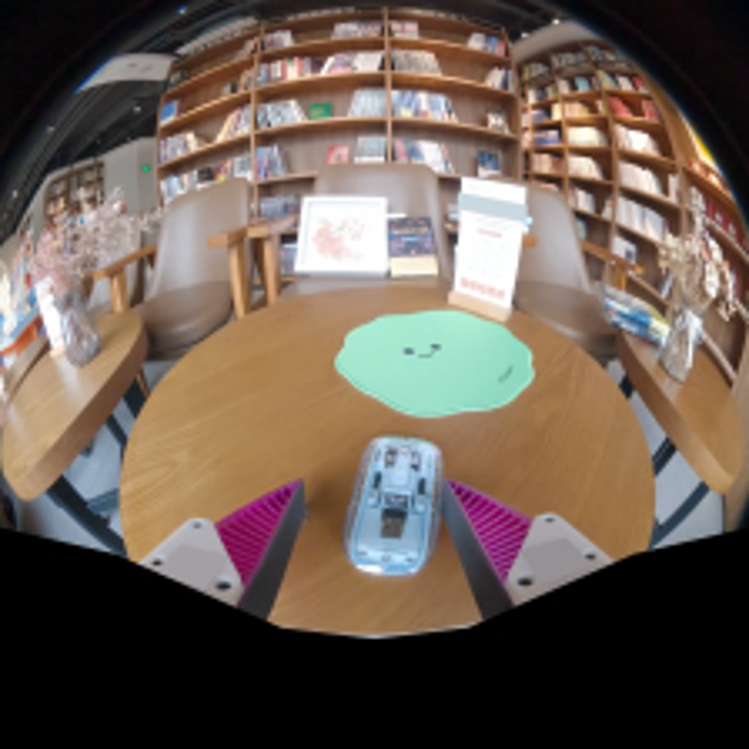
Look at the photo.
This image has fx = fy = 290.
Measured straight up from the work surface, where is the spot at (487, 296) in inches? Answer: 1
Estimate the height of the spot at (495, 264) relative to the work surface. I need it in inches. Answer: 3
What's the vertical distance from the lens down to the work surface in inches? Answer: 8
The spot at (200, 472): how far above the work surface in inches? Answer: 0
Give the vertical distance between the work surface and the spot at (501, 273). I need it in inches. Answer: 3
